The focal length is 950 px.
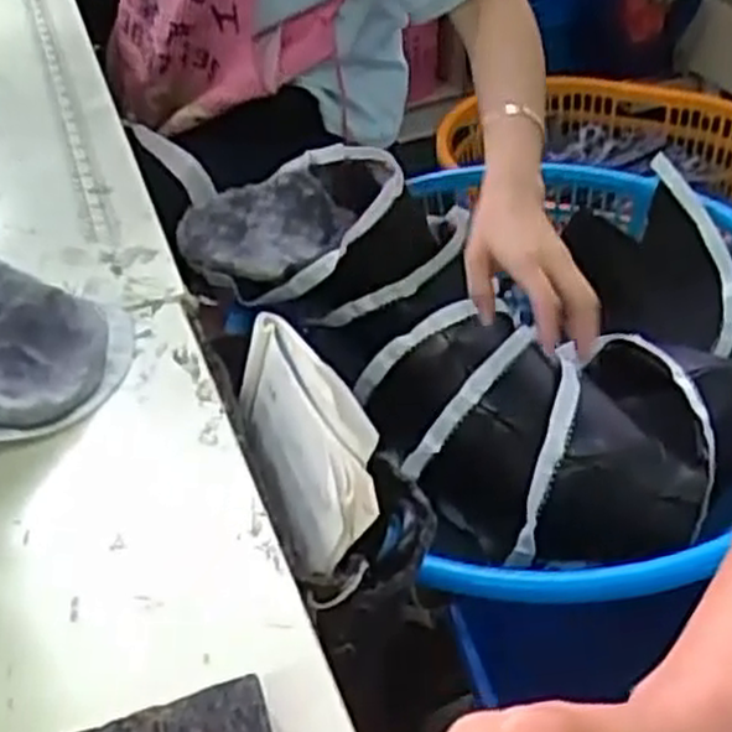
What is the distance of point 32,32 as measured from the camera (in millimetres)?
952

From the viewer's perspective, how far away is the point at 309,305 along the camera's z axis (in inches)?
34.14

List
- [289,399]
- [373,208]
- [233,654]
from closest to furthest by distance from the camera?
[233,654] < [289,399] < [373,208]

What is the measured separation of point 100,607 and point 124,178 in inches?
15.56

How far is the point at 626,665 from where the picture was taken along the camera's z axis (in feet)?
2.772

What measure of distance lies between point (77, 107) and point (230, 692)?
1.979ft

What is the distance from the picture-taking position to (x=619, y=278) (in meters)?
0.964

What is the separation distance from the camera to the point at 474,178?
100.8cm

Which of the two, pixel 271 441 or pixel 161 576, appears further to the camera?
pixel 271 441

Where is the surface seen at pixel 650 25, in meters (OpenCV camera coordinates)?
(0.597, -0.713, 1.955)

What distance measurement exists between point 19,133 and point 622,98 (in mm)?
1206

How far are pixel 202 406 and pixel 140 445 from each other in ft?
0.131

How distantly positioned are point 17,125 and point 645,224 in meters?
0.589

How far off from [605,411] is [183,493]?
1.241ft

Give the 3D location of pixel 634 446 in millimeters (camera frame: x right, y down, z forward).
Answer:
(209, 62, 725)

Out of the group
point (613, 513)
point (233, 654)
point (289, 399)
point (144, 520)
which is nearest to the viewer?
point (233, 654)

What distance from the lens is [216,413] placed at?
1.709ft

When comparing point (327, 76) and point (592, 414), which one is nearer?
point (592, 414)

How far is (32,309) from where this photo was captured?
56.5 centimetres

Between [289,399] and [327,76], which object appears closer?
[289,399]

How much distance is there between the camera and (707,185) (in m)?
1.604

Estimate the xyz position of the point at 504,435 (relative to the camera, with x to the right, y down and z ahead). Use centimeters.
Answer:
(10.9, 5.4, 74.1)

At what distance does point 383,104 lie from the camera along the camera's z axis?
1037 millimetres
